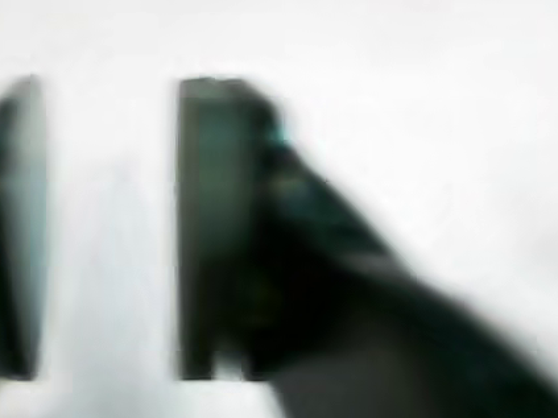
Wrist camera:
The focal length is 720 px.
camera-to-spot at pixel (141, 161) distance:
162 mm
line length the spot at pixel (165, 59) to the spot at pixel (499, 201):
89 mm
depth to the spot at pixel (78, 119):
157 mm
the spot at pixel (545, 313) range from camera:
194 mm
the spot at pixel (276, 79) distance to camera:
172 mm
far object the spot at pixel (499, 201) vs the spot at pixel (147, 392):
the spot at pixel (499, 201)
